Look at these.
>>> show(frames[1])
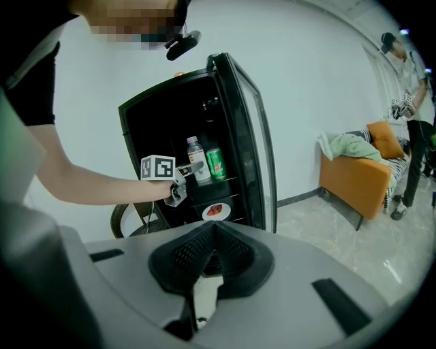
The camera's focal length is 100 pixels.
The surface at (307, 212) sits 79.5 cm from the camera.
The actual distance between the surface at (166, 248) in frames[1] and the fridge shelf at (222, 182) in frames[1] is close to 33.4 cm.
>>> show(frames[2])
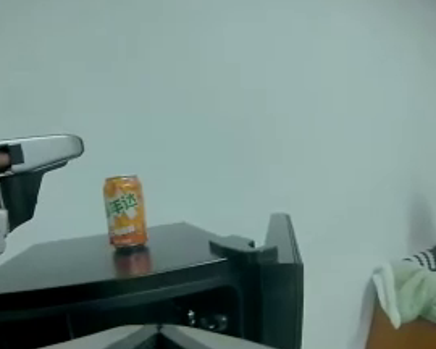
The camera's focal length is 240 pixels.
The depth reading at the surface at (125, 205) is 34.8 cm.
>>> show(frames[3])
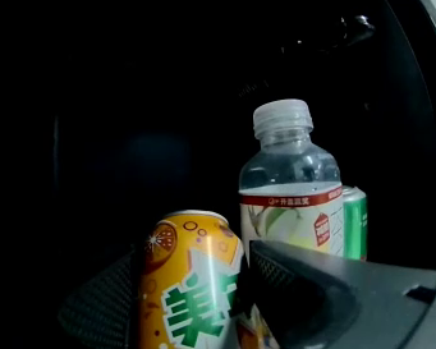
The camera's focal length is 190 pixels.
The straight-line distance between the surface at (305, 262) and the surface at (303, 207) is 4.9 cm.
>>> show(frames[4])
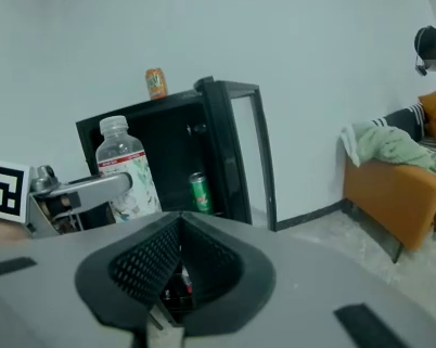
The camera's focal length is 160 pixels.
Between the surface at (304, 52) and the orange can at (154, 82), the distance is 93.8 cm.
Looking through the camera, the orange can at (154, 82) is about 42.8 cm away.
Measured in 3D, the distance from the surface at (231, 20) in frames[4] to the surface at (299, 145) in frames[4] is 86.6 cm.
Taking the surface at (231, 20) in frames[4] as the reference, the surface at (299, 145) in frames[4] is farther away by 31.5 cm.
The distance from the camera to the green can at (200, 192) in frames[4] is 53.2 cm.
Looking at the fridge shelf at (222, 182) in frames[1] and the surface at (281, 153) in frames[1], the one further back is the surface at (281, 153) in frames[1].
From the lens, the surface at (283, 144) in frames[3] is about 13.2 cm away.
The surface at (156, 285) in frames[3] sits 8.2 cm from the camera.
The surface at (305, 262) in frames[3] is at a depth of 6.9 cm.
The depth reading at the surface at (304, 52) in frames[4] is 80.3 cm.
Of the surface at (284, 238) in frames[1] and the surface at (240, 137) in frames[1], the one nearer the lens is the surface at (284, 238) in frames[1].
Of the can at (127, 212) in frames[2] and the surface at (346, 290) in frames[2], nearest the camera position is the can at (127, 212) in frames[2].
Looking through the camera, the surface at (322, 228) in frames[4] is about 119.2 cm away.
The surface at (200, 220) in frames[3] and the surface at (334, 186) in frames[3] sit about 8.9 cm from each other.
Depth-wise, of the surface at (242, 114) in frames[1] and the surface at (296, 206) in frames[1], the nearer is the surface at (242, 114) in frames[1].
